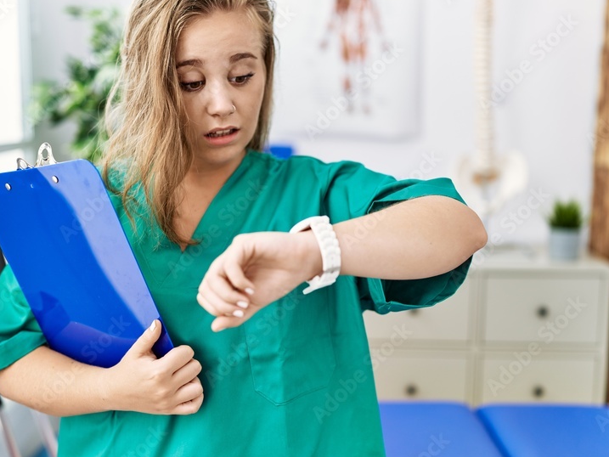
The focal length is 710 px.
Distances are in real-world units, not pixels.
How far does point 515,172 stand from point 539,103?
34cm

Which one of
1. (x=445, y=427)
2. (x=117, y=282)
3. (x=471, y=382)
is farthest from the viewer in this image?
(x=471, y=382)

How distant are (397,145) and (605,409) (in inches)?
53.3

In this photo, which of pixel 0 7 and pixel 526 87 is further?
pixel 526 87

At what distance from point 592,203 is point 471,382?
846 millimetres

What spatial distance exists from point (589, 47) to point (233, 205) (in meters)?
2.15

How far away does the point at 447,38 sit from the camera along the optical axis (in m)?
2.64

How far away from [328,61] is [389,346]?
1.06 meters

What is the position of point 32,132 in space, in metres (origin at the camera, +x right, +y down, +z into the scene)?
(-0.91, -0.32, 2.37)

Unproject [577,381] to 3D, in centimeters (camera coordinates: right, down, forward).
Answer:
(93, 53, 246)

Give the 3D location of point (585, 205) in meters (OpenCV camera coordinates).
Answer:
(1.07, -0.09, 2.74)

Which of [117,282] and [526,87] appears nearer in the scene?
[117,282]

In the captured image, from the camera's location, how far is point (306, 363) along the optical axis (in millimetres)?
899

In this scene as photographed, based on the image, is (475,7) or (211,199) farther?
(475,7)

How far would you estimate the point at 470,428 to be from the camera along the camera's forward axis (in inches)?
60.6

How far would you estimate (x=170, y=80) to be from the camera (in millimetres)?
828

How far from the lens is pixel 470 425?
61.1 inches

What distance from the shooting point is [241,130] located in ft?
2.89

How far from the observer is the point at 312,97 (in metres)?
2.67

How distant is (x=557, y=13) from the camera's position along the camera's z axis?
2619 millimetres

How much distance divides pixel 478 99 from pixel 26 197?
1.90 metres

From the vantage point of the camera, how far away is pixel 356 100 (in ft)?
8.75

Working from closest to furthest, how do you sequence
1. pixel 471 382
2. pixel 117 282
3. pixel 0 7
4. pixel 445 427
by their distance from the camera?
pixel 117 282
pixel 445 427
pixel 0 7
pixel 471 382
